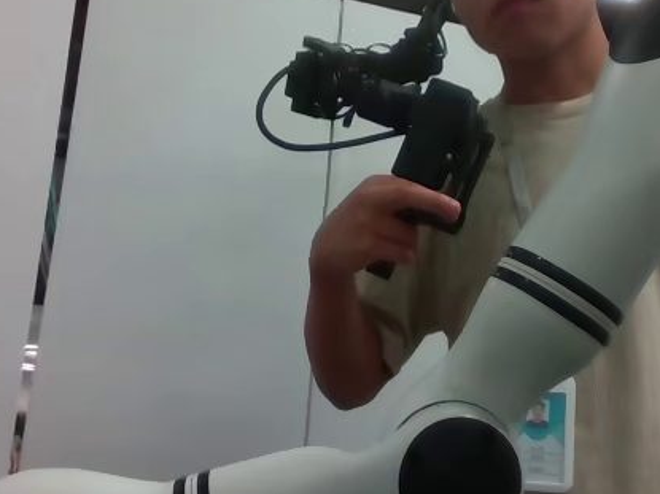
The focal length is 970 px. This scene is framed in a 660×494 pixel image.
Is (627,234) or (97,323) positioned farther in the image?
(97,323)

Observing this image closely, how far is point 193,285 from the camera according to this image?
1245 millimetres

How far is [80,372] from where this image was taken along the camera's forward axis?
1.17 metres

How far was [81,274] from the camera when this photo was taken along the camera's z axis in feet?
3.97

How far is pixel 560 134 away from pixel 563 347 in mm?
353

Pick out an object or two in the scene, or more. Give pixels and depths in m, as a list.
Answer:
- person filming (641, 439): 0.726 m

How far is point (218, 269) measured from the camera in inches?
49.62

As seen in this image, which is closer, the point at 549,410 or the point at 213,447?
the point at 549,410

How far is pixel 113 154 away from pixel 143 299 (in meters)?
0.20

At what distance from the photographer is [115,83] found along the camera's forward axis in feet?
4.26

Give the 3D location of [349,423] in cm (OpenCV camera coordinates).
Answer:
(2.5, 22.7, 124.7)

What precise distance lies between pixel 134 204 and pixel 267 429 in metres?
0.33

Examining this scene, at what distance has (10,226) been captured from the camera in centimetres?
81.6

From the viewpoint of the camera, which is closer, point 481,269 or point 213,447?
point 481,269

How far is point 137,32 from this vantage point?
1.33m

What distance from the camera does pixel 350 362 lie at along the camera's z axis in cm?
85.0

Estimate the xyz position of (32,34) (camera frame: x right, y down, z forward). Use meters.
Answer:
(-0.254, -0.183, 0.848)

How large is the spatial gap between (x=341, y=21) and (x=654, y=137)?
0.97 metres
